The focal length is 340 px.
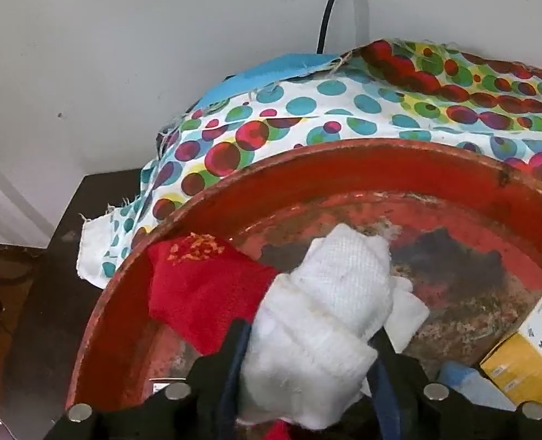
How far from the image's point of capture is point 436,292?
0.171 meters

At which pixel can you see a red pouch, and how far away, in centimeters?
(201,286), 15.7 centimeters

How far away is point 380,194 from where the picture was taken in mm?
219

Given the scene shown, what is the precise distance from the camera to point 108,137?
0.513 metres

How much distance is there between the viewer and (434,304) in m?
0.168

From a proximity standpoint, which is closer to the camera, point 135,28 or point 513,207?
point 513,207

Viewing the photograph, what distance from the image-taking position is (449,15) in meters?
0.258

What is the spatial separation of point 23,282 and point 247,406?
4.626 feet

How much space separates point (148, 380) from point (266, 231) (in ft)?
0.406

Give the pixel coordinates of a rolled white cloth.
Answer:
(327, 314)

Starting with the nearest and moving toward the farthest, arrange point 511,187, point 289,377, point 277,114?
1. point 289,377
2. point 511,187
3. point 277,114

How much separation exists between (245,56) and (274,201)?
222 millimetres

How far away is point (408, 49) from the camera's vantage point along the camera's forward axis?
0.266 metres

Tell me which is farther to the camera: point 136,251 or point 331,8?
point 331,8

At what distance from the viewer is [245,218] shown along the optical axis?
224mm

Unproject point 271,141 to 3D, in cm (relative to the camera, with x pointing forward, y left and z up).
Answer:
(24.8, 0.1, 5.9)

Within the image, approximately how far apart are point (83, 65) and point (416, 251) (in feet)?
1.576

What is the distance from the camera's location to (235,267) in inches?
6.42

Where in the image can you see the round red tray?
(420,158)

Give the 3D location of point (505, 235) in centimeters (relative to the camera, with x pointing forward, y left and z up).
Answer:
(17.6, -14.8, -0.8)
